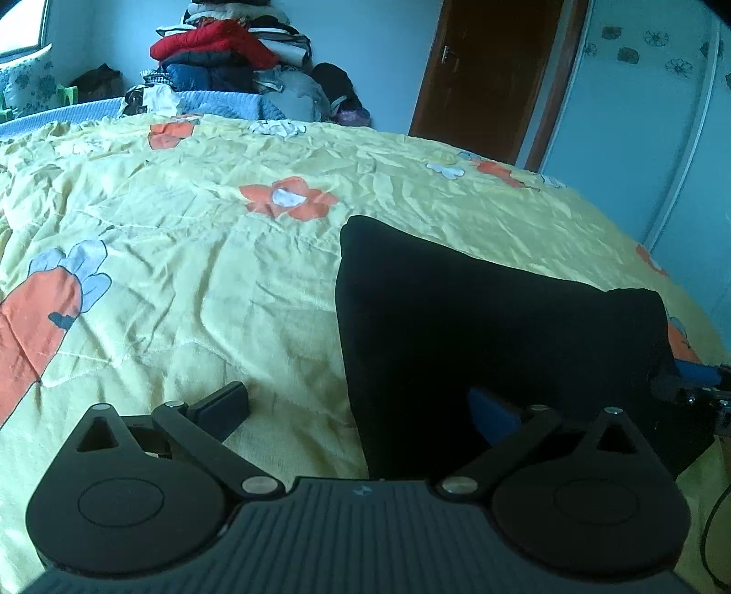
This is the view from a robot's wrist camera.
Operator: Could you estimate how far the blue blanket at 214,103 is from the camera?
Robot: 77.1 centimeters.
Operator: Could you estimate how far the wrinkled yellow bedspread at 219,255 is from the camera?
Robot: 22.1 centimeters.
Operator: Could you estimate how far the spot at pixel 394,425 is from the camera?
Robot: 14.2 centimeters.
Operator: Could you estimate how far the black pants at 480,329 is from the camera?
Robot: 18.4 centimeters.
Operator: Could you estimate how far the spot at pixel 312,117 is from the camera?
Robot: 166.7 centimeters.
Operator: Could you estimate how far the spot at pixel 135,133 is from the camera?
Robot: 42.8 centimeters.
